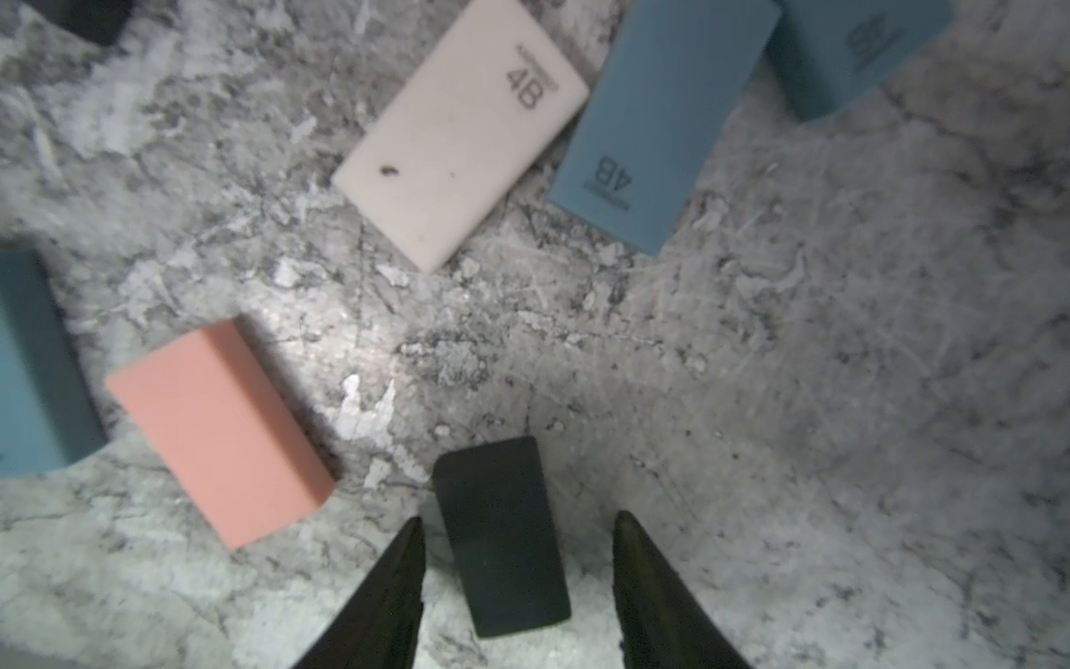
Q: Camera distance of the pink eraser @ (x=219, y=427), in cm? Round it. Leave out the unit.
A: 8
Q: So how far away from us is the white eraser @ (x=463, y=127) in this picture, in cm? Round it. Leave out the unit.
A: 7
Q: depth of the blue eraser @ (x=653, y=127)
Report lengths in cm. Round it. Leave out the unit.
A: 7
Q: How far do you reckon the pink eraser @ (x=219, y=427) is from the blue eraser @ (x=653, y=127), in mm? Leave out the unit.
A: 105
